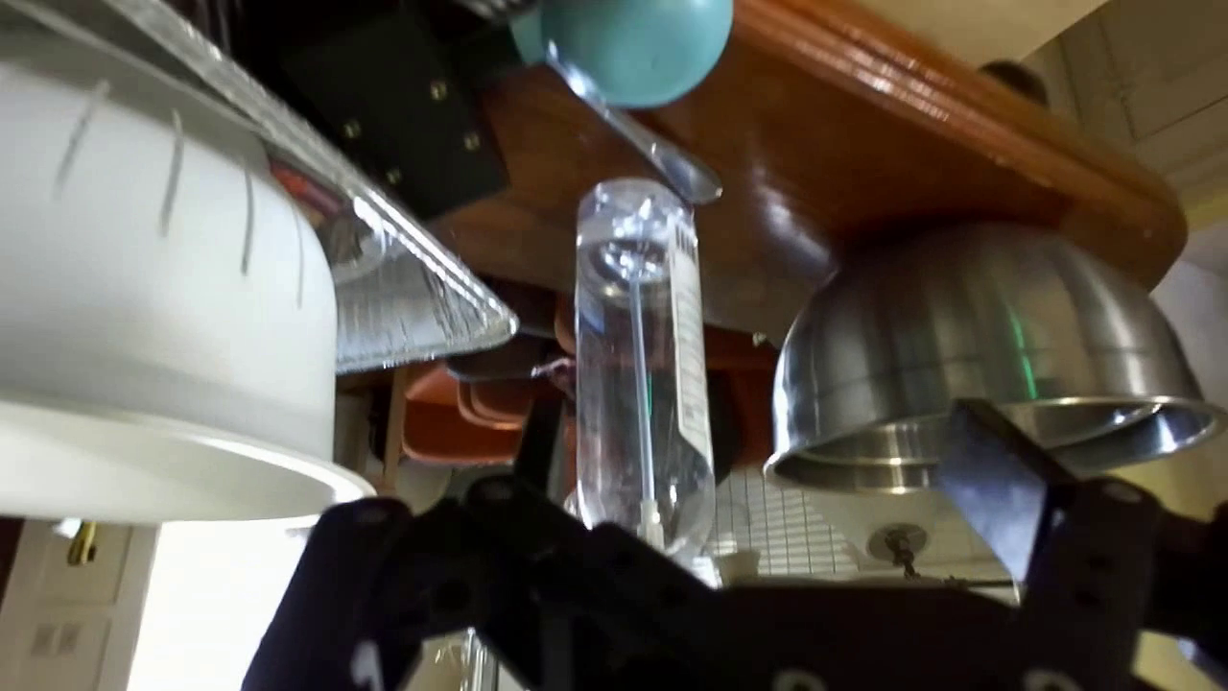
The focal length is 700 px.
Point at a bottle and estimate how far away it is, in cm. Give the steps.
Location: (642, 365)
Endpoints: (574, 372), (705, 371)
Apparent span = √((705 − 574)² + (372 − 371)²) = 131 px
Actual span ≈ 6.6 cm
Depth = focal length × actual span ÷ apparent span = 700 × 6.6 ÷ 131 = 35.3 cm
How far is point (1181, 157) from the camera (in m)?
0.74
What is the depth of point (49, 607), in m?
3.33
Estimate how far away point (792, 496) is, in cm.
200.4
